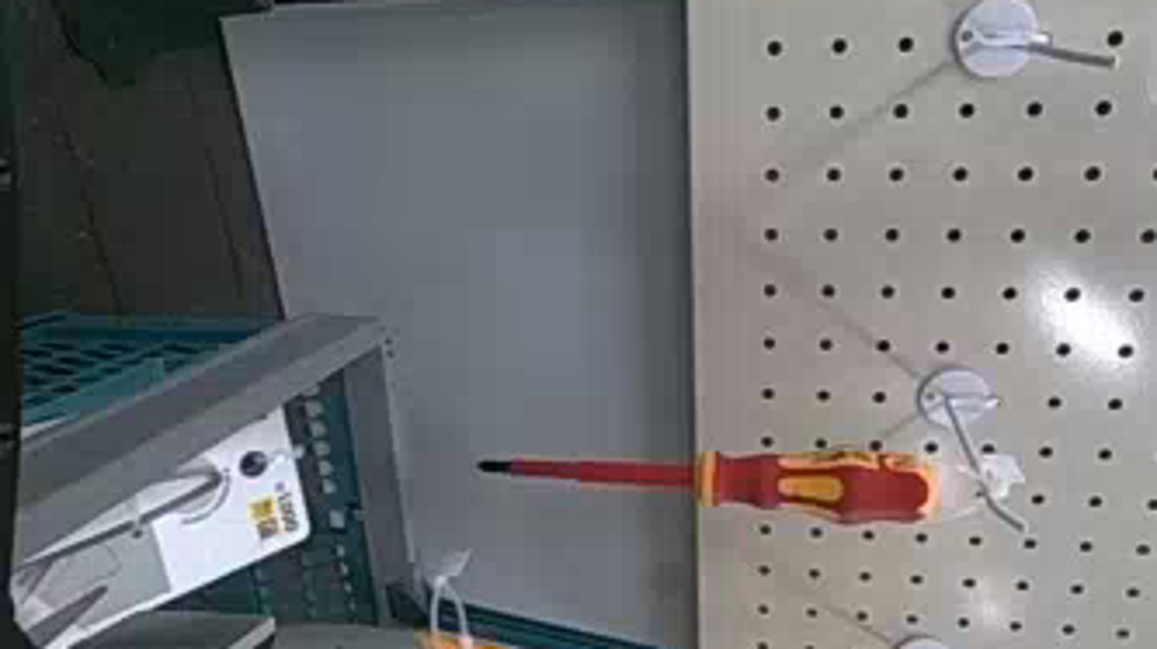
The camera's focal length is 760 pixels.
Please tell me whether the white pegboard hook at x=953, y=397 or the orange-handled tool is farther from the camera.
the white pegboard hook
